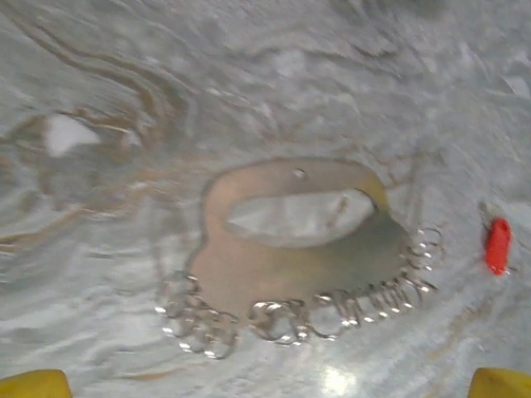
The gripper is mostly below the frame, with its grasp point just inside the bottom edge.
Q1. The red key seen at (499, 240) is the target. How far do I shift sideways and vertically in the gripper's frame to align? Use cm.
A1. right 17.4cm, down 6.2cm

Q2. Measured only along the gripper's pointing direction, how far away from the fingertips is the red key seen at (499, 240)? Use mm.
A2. 209mm

